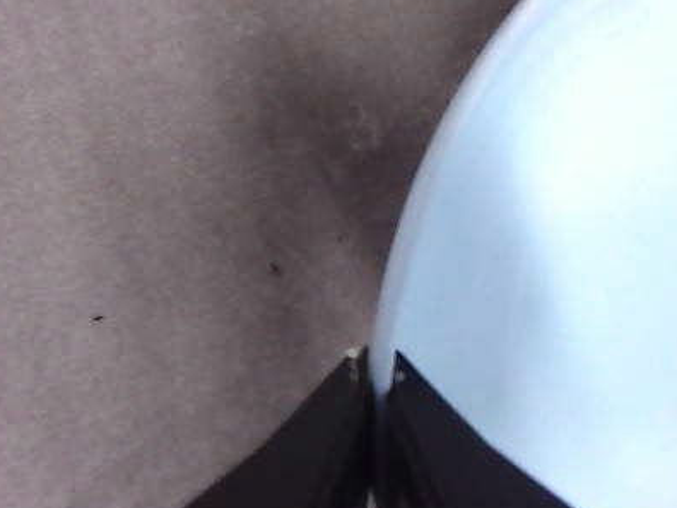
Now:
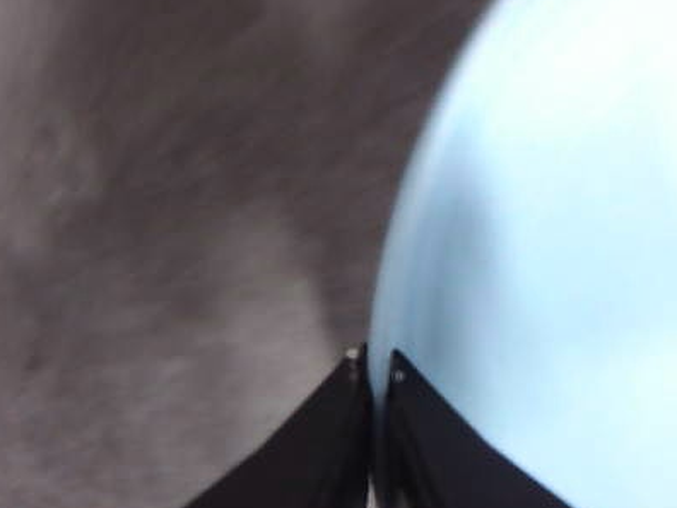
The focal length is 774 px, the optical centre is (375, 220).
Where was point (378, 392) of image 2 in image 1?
on the gripper
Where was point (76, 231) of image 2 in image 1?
[361, 169]
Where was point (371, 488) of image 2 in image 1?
on the gripper
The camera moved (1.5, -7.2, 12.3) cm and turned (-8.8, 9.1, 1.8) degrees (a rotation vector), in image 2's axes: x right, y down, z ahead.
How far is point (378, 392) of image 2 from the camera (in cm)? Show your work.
In image 1: it moves with the camera, so can't triangulate
Estimated depth ≈ 11.5 cm
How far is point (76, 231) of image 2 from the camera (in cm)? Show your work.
In image 1: (361, 169)
Lens distortion: small
Corrected for the turn = (361, 169) rotated by (8.8, -9.1, -1.8) degrees = (231, 48)
Disparity in y = 48 - 231 = -183 px
Pixels from centre = 48 - 220 = -172 px
Depth = (focal length * move down - pixels from centre * move ahead) / disparity = (774 * (-7.2) - (-172) * 12.3) / (-183) = (-5572.8 - (-2115.6)) / (-183) = -3457.2 / (-183) = 18.9 cm
